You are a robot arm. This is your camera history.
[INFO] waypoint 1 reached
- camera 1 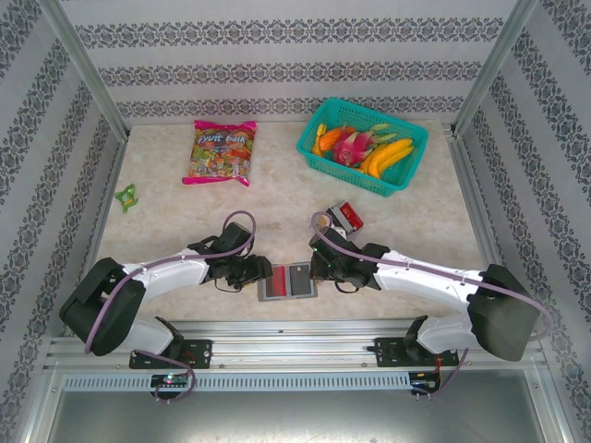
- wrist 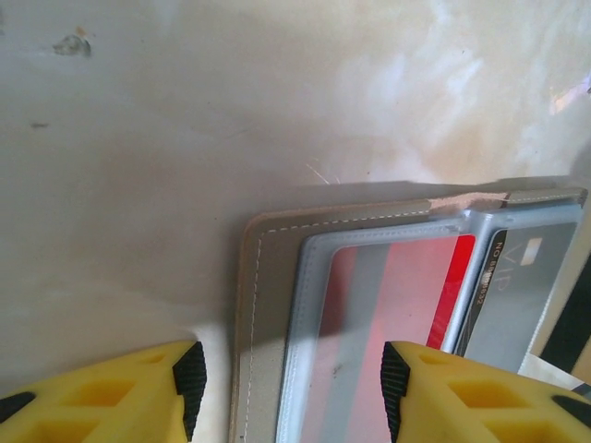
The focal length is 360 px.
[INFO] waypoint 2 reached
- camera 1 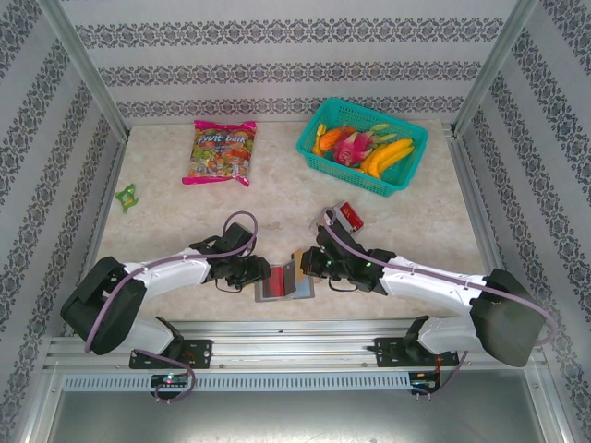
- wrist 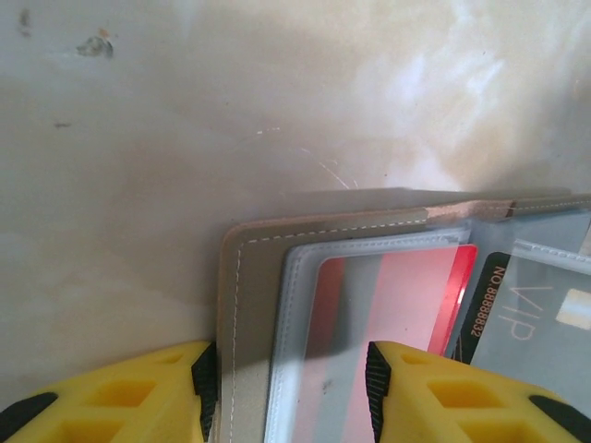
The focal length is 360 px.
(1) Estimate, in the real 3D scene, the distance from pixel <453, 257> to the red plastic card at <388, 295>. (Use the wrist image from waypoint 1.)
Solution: Straight line: 0.027 meters.
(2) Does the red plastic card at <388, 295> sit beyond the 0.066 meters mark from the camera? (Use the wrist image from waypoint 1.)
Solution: Yep
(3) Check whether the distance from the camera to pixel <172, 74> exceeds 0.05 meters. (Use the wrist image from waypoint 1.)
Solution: Yep
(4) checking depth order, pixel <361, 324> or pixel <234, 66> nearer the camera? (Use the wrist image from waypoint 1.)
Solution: Pixel <234, 66> is closer to the camera.
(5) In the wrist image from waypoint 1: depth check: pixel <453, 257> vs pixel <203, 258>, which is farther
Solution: That would be pixel <453, 257>.
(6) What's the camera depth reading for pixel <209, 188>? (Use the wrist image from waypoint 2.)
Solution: It's roughly 0.077 meters from the lens.
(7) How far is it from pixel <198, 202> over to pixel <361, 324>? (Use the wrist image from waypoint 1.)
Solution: Somewhere around 0.060 meters.
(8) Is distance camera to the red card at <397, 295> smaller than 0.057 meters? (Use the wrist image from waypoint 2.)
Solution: Nope
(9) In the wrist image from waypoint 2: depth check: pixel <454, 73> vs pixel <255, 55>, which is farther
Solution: That would be pixel <454, 73>.
